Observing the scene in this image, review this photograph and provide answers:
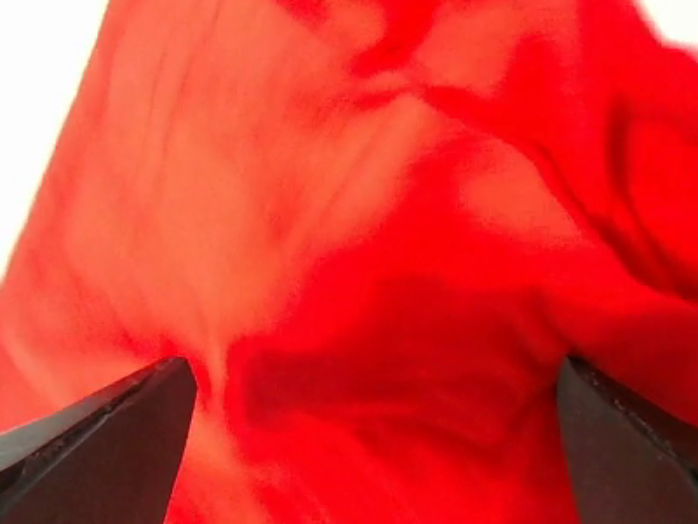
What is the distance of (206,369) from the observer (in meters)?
0.17

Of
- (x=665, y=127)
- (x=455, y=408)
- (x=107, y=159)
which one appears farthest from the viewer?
(x=107, y=159)

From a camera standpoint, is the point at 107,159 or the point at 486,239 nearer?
the point at 486,239

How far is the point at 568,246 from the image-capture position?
0.418 ft

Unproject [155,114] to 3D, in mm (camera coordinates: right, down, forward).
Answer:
(-48, -37, 175)

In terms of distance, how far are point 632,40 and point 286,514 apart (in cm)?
12.7

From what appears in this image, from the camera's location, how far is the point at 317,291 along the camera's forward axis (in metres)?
0.15

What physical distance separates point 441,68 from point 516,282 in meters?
0.04

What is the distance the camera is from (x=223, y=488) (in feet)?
0.55

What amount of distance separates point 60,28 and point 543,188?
14.6 centimetres

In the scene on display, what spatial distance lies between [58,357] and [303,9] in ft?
0.40

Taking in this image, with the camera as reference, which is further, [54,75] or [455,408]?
[54,75]

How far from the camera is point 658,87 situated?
0.12 m

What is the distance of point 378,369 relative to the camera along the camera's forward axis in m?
0.15

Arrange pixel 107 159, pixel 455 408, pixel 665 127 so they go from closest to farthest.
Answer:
pixel 665 127
pixel 455 408
pixel 107 159

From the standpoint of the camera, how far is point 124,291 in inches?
7.31

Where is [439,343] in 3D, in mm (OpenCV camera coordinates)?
(19, 17, 142)

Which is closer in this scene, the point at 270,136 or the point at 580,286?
the point at 580,286

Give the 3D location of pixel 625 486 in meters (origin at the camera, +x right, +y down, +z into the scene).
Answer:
(0.043, 0.035, 0.101)

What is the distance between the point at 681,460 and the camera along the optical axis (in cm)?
8.4

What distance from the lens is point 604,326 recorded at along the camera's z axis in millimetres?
128

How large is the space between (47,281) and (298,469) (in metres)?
0.10
